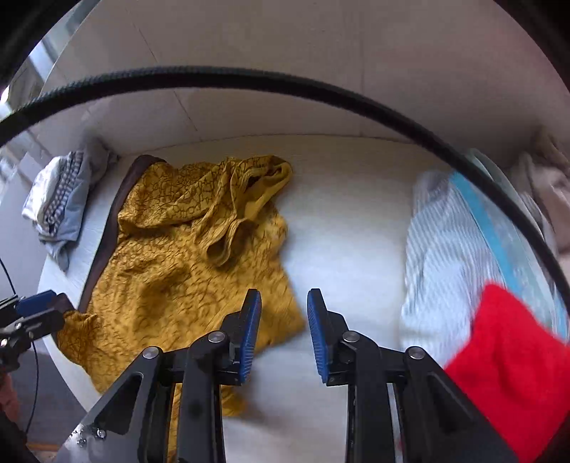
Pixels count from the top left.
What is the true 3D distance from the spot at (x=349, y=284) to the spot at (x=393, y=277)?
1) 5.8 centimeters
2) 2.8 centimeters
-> 2) 2.8 centimeters
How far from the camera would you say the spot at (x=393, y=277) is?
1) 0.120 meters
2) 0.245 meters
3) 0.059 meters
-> 1) 0.120 meters
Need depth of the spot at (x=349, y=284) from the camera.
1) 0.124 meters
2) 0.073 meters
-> 1) 0.124 meters
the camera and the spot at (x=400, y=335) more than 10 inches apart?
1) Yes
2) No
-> 2) No
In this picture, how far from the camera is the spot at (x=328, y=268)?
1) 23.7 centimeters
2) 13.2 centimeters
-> 2) 13.2 centimeters
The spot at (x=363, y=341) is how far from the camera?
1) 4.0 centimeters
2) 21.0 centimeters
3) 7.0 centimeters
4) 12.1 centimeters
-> 3) 7.0 centimeters
